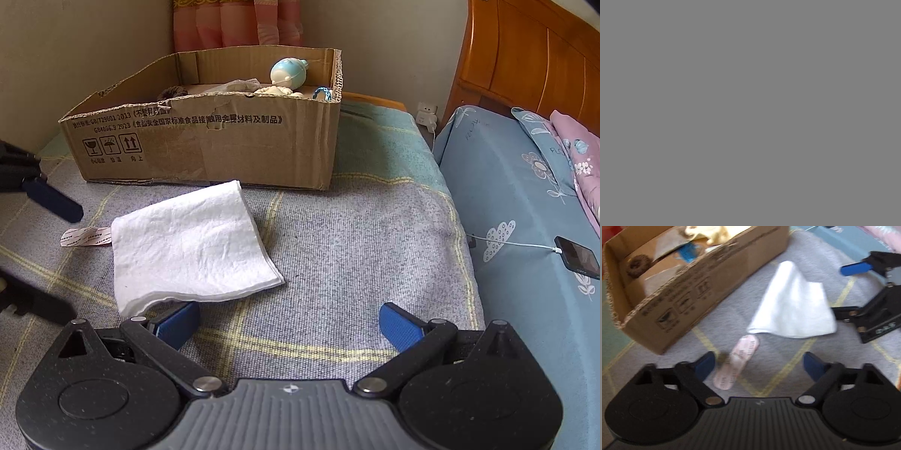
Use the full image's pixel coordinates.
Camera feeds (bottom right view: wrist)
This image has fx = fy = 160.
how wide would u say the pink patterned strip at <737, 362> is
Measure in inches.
Approx. 0.8in.
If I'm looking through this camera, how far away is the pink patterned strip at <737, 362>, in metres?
Approx. 0.166m.
